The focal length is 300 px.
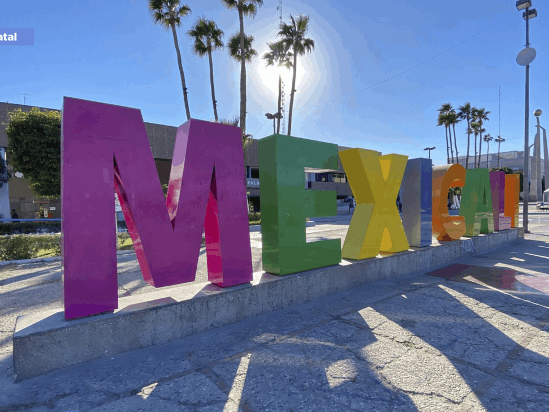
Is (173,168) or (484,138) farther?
(484,138)

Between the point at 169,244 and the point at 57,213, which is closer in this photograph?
the point at 169,244

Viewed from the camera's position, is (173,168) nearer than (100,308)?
No

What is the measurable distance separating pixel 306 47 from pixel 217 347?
24.6m

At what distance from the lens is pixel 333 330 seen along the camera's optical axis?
3970 mm

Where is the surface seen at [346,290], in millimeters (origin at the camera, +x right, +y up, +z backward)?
(1439, -1652, -5867)

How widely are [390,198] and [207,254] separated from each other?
4352 millimetres

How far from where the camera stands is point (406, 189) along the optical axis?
25.9 feet

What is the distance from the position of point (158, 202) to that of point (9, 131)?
881 inches

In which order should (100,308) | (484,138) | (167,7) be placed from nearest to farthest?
(100,308)
(167,7)
(484,138)

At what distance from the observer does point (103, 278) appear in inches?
149

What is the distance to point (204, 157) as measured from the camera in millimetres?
4551

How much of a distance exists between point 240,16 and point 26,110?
71.6ft

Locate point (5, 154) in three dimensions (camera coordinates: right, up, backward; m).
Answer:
(-22.72, 4.35, -27.43)

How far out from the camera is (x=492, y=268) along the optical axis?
7416mm

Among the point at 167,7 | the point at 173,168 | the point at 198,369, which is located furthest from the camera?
the point at 167,7

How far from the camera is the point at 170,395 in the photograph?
2.73m

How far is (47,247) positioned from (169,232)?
9.95 meters

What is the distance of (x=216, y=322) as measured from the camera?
4324mm

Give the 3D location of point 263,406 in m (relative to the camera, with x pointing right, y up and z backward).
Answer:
(-0.08, -1.65, -2.51)

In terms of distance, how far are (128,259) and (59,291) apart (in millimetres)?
4056

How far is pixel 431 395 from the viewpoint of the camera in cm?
251

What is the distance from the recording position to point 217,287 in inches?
187
